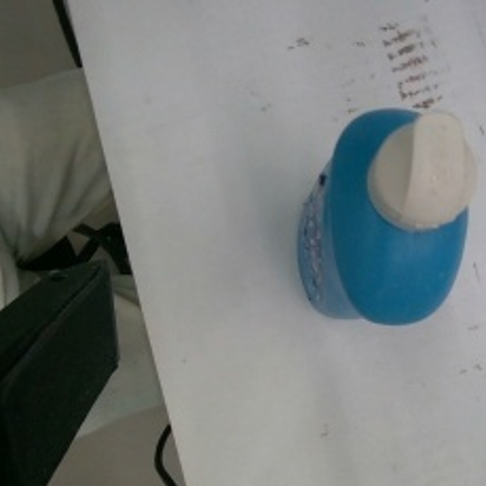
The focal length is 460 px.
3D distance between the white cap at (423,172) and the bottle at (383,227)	0.028 m
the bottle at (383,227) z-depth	0.157 m
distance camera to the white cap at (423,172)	0.134 m
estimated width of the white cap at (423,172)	0.032 m
